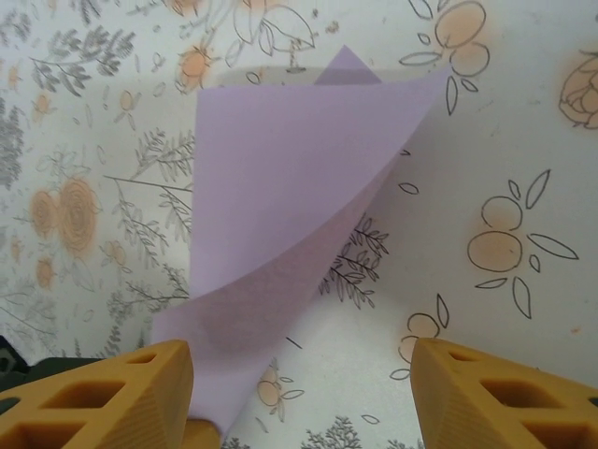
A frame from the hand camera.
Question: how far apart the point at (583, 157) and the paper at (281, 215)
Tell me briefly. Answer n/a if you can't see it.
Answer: approx 86 mm

